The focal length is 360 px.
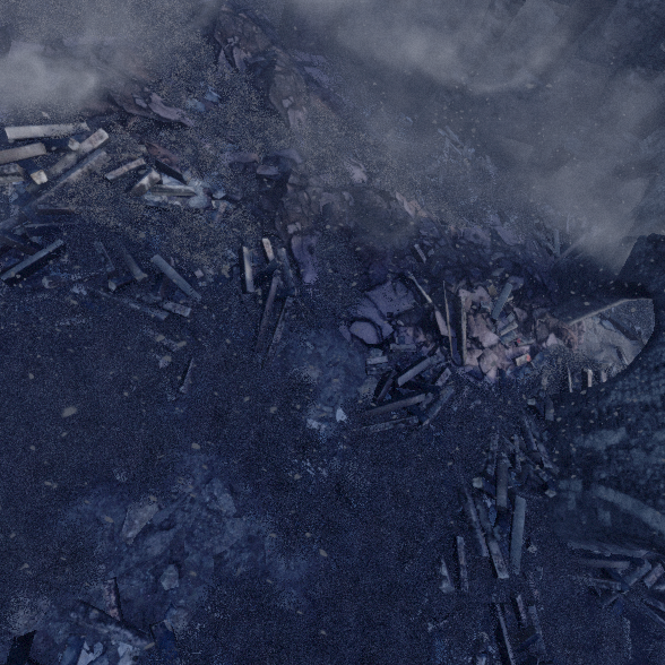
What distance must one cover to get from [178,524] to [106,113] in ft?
28.0

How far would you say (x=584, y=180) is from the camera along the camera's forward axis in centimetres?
1389

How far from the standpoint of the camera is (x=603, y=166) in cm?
1332

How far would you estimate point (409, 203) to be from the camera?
10537 millimetres

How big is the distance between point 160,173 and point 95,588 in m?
7.80

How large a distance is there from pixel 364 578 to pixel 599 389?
6.63m

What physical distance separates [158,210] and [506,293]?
9.25 m

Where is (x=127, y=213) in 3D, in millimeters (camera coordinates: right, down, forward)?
(-4260, -2476, 7386)

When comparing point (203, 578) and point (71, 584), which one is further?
point (203, 578)

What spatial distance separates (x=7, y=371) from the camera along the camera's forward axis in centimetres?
544

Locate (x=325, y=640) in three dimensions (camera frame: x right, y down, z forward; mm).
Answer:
(-123, 4866, 5781)

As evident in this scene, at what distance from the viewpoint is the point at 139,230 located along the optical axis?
7.32 metres

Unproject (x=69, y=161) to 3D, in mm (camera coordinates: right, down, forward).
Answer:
(-5279, -3439, 7111)

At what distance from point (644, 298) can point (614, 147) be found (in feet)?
22.0

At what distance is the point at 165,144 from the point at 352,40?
7658 mm

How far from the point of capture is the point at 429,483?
24.2 ft

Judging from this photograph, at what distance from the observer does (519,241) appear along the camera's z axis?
11913 millimetres

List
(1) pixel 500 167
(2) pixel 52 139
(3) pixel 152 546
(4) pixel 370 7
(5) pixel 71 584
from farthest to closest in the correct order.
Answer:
1. (1) pixel 500 167
2. (4) pixel 370 7
3. (2) pixel 52 139
4. (3) pixel 152 546
5. (5) pixel 71 584

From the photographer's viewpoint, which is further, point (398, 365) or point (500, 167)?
point (500, 167)

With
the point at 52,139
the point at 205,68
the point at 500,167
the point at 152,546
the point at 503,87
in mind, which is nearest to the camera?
the point at 152,546

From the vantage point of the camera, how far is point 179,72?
9.30 metres

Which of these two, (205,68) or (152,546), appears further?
(205,68)

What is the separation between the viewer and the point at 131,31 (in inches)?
368
